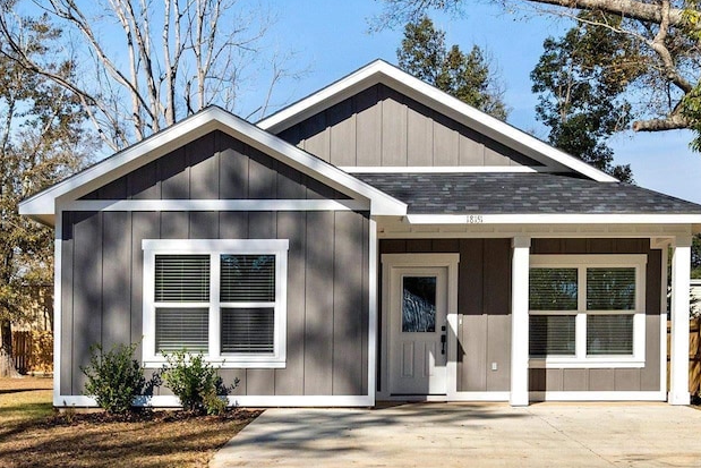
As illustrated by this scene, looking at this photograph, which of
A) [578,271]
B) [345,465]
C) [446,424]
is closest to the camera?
[345,465]

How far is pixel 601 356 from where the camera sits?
607 inches

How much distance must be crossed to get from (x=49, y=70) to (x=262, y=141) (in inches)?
797

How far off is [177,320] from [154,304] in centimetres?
38

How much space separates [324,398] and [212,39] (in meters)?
20.5

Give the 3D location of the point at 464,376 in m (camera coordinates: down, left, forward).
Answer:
(2.24, -1.79, 15.51)

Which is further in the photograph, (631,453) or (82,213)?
(82,213)

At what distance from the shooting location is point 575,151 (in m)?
32.3

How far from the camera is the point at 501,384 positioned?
15.5 metres

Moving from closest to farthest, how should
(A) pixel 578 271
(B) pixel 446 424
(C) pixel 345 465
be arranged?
1. (C) pixel 345 465
2. (B) pixel 446 424
3. (A) pixel 578 271

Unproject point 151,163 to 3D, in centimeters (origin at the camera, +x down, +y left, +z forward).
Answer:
(-97, 274, 1390)

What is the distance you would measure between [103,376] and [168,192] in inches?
103

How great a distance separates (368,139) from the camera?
16978mm

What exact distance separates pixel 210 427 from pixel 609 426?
5.00 m

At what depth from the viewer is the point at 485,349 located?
15.5 m

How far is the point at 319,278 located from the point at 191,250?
70.3 inches

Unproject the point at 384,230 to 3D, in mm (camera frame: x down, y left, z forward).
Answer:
(-52, -522, 15162)

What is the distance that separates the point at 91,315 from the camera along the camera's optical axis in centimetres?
1382

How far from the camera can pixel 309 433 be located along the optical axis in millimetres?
11531

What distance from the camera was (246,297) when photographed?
13.8 meters

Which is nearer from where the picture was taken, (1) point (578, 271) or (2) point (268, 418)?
(2) point (268, 418)

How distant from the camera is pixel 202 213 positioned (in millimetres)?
13803

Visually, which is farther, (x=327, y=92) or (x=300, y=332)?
(x=327, y=92)
